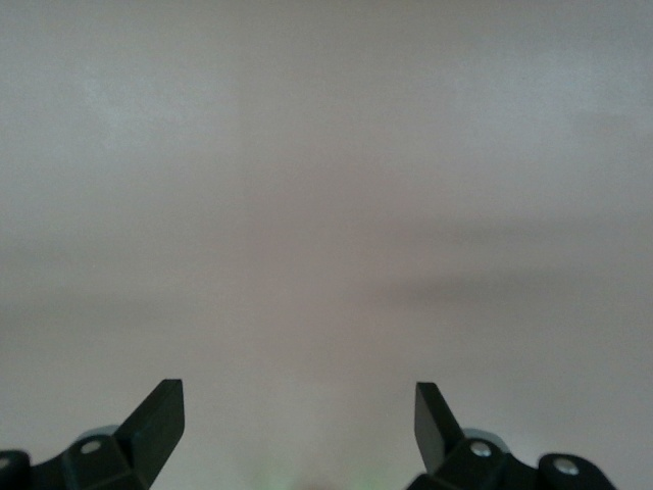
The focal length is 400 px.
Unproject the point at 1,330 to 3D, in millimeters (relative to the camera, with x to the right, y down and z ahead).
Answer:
(-491, 125, 586)

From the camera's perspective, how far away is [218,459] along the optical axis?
0.65m

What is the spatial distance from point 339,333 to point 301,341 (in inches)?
2.33

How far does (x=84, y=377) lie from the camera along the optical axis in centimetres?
60.8

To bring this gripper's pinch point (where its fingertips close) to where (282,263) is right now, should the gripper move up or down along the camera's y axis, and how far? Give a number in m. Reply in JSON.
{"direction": "up", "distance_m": 0.035}

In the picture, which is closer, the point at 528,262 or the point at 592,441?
the point at 528,262

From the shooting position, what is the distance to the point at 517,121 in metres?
0.54

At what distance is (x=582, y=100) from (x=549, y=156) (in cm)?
8.4

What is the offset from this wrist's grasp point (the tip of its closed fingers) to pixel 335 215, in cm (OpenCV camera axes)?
(1.9, -10.3, 40.1)

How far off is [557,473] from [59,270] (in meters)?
0.65

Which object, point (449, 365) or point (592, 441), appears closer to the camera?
point (449, 365)

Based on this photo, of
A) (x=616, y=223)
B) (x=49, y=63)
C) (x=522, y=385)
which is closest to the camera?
(x=49, y=63)

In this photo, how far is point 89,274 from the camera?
57.1cm

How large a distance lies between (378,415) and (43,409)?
532 mm

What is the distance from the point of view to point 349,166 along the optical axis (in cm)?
54.9

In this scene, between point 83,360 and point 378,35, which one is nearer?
point 378,35

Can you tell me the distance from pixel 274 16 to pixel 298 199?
236mm

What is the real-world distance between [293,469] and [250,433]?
0.324 ft

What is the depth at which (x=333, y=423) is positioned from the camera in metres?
0.64

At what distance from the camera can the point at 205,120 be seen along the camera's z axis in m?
0.53

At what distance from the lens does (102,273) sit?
0.57 meters

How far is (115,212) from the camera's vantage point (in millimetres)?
553

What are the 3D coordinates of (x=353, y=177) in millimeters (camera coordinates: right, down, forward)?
(34, -97, 553)

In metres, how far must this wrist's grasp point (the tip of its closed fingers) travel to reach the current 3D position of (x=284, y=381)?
0.48

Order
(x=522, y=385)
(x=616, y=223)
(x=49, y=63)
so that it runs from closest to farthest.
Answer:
(x=49, y=63)
(x=616, y=223)
(x=522, y=385)

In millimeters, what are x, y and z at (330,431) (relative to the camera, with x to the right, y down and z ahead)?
(2, 303, 644)

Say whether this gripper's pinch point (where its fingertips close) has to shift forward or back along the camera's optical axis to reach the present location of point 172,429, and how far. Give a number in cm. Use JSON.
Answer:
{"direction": "back", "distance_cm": 2.2}
